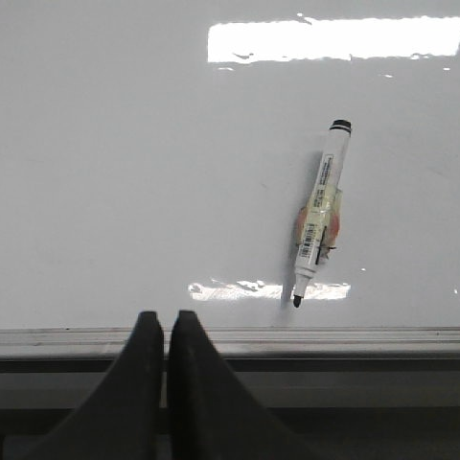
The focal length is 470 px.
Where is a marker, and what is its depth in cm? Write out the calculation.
Location: (318, 218)
Endpoints: (311, 279), (330, 128)
Size in the image = √((330 - 311)² + (279 - 128)²) = 152 px
Physical size ≈ 11.4 cm
Distance from the camera = focal length × physical size / size in the image = 470 × 11.4 / 152 = 35.2 cm
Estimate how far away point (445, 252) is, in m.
0.342
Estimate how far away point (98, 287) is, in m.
0.336
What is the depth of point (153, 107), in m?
0.374
